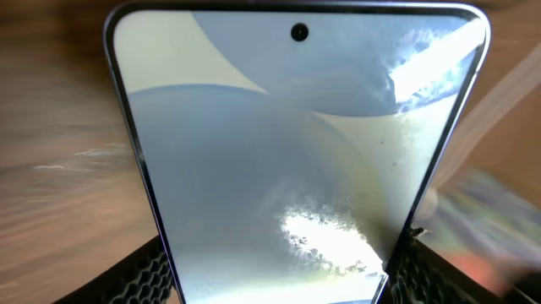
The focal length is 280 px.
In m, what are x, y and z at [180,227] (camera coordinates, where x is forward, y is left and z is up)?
(0.081, 0.027, -0.022)

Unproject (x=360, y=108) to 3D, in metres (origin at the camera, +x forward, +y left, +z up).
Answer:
(0.062, -0.020, 0.010)

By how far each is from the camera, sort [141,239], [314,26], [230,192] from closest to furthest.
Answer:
[314,26] < [230,192] < [141,239]

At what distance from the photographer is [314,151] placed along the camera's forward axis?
2.66 inches

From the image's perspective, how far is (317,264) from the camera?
0.294ft

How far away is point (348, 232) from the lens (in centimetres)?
8.1

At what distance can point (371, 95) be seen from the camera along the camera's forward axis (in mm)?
61

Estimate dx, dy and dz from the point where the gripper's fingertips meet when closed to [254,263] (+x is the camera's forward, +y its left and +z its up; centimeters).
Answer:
(-0.5, 0.5, -0.3)

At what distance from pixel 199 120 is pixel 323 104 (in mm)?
29

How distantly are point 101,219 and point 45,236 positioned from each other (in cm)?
2.3

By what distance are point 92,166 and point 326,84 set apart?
104mm

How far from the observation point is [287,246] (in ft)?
0.279

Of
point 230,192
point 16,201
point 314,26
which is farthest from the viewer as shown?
point 16,201

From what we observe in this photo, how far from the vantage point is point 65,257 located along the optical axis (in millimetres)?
141

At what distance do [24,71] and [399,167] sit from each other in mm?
110

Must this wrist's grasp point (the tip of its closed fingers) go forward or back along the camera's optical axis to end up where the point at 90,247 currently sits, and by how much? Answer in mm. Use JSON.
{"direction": "forward", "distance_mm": 52}

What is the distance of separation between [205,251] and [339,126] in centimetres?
5.7

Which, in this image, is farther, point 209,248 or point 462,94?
point 209,248

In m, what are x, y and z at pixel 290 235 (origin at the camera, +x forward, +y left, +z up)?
(0.082, -0.006, -0.025)

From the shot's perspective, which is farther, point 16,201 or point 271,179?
point 16,201

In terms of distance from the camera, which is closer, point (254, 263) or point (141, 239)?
point (254, 263)

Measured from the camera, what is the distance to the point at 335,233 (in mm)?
82

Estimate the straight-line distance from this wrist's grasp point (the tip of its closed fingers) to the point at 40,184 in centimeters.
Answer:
9.3

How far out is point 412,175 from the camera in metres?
0.071

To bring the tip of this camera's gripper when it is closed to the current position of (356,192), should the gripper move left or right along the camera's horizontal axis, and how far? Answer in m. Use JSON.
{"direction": "right", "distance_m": 0.024}

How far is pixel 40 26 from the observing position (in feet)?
0.248
